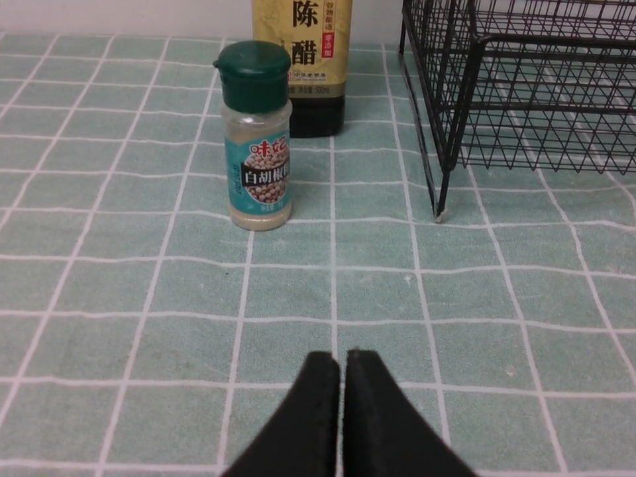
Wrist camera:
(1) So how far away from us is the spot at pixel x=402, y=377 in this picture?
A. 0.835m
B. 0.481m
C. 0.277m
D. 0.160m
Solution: C.
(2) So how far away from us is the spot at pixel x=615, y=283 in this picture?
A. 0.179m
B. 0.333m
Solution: B.
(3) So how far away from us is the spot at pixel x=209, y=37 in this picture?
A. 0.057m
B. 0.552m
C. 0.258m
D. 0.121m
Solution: B.
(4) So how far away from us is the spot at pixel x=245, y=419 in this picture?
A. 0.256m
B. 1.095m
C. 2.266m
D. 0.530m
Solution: A.
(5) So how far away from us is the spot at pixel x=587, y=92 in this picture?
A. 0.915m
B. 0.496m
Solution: B.
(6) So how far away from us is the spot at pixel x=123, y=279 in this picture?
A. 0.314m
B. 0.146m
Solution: A.
